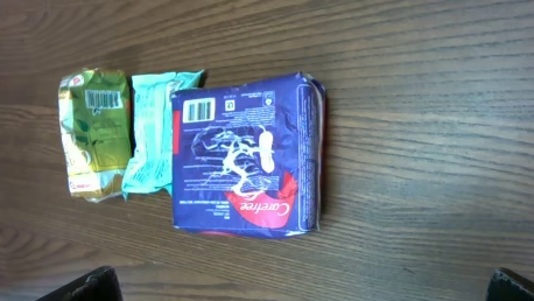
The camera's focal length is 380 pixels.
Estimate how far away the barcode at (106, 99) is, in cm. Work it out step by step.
Actual span: about 3.0 cm
Edges: (86, 99), (120, 99)
Span in the image = 120 - 86 = 34 px
Distance from the camera = focal length * actual span / span in the image = 380 * 3.0 / 34 = 33.5 cm
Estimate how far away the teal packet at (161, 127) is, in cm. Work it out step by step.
Actual span: about 11.8 cm
Edges: (156, 190), (167, 72)
Span in the image = sqrt((167 - 156)^2 + (190 - 72)^2) = 119 px
Distance from the camera = focal length * actual span / span in the image = 380 * 11.8 / 119 = 37.7 cm
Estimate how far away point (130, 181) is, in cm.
35.9
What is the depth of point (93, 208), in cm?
42.9
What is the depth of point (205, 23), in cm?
38.7
